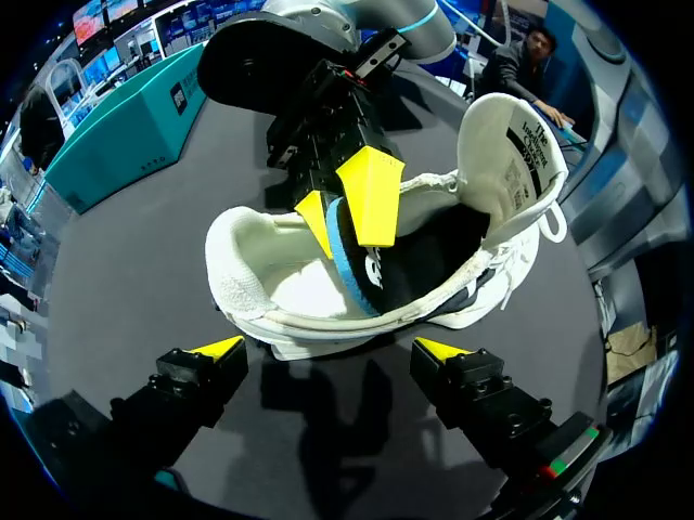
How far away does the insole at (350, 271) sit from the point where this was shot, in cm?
Somewhere near 9.8 centimetres.
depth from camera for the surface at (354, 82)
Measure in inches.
The surface at (354, 82) sits about 3.9 inches away.
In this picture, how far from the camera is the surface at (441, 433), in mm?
140 millimetres from the camera.
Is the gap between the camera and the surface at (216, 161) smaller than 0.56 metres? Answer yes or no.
yes
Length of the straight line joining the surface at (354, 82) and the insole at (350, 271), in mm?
approx 102 millimetres
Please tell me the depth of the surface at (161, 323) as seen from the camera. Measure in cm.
Maybe 17.0 centimetres.
